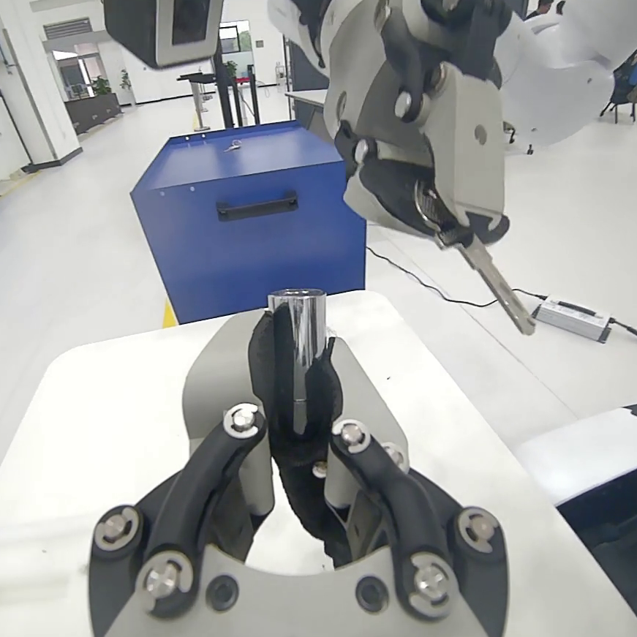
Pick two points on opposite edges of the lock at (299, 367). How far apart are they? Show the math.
Physical span ~ 4.5 cm
Opposite edges: (296, 290), (303, 430)
Apparent span = sqrt((303 - 296)**2 + (430 - 290)**2) = 140 px
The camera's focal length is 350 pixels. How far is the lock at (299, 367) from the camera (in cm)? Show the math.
Depth = focal length * physical span / apparent span = 350 * 4.5 / 140 = 11.2 cm
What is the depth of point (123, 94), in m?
5.909
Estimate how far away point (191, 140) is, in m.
1.015
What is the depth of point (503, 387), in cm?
124.8
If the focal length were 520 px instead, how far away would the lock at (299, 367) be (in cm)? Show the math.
Depth = focal length * physical span / apparent span = 520 * 4.5 / 140 = 16.7 cm
